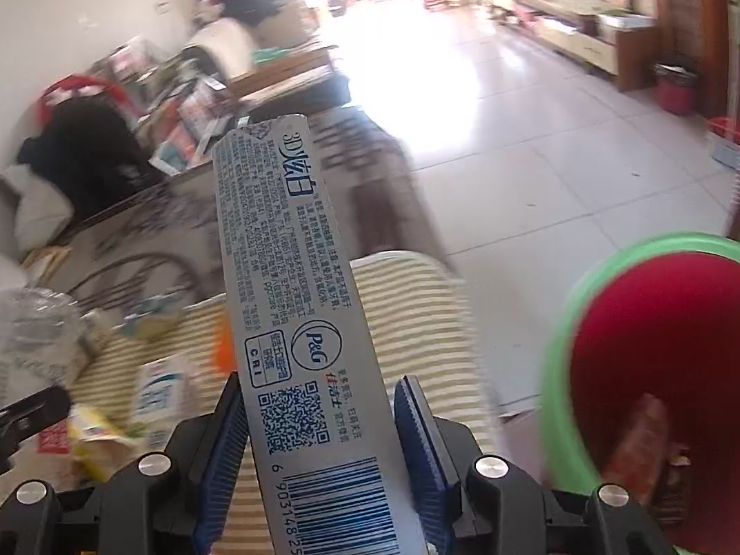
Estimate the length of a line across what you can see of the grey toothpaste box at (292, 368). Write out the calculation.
Real span ≈ 3.7 cm
Edges: (241, 382), (372, 348)
Span in pixels = sqrt((372 - 241)^2 + (382 - 348)^2) = 135 px
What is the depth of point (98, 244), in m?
0.723
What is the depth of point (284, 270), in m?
0.129
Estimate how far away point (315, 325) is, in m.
0.119
